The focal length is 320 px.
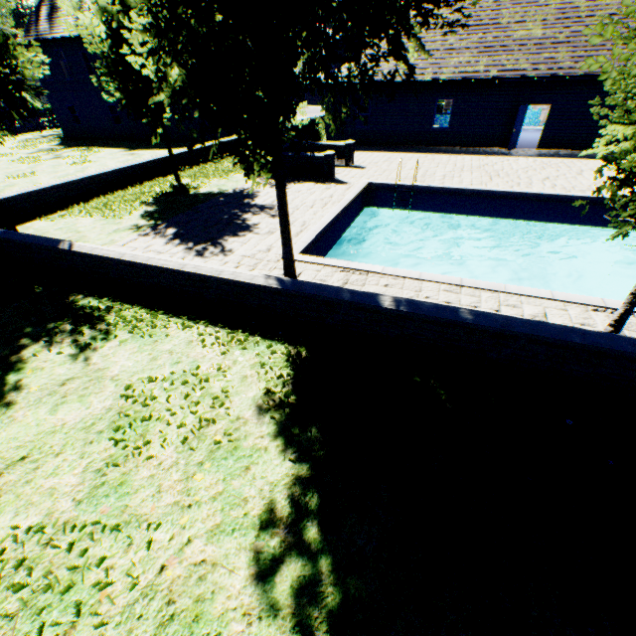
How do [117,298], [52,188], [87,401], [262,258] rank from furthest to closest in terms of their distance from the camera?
[52,188] → [262,258] → [117,298] → [87,401]

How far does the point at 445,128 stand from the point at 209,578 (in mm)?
23666

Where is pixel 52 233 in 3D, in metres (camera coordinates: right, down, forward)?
(-8.26, -2.64, 9.88)

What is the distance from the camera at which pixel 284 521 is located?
126 inches

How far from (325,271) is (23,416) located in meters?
5.69

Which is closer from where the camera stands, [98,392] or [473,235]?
[98,392]

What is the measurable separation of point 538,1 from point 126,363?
1085 inches

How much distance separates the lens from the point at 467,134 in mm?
19484

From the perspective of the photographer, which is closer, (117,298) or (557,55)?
(117,298)

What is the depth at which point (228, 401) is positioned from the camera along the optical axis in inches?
174

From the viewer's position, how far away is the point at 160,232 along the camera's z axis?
9.68 m

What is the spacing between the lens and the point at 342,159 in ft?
54.4

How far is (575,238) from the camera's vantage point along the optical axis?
1207 centimetres

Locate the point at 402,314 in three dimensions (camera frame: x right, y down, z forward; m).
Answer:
(1.28, -0.05, 4.79)

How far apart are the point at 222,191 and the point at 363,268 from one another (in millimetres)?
8827

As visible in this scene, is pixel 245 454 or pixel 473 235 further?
pixel 473 235

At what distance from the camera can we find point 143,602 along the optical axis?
2.71m

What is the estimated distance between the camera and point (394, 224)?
14258 mm

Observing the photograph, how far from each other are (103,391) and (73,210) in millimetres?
10517

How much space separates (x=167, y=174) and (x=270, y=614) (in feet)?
58.3

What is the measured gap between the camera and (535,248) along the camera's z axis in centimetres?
1262

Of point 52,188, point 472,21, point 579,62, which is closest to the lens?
point 52,188

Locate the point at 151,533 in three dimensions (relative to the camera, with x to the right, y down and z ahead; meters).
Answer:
(-1.64, 2.12, 3.14)
